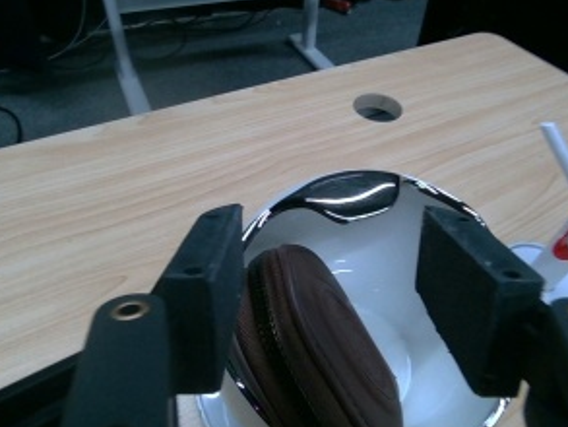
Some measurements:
Depth of the spot at x=235, y=99 from the viewer in millimetres? A rough figure will do.
427
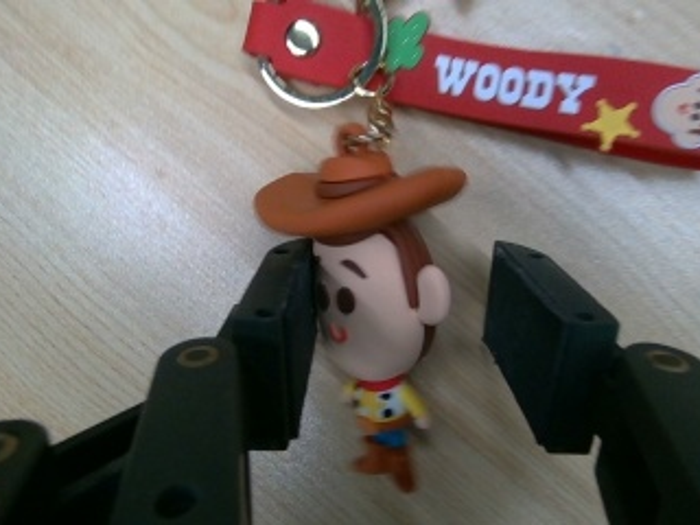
Depth of the spot at x=272, y=239 from the viewer in millimetres? A rough figure will do.
115
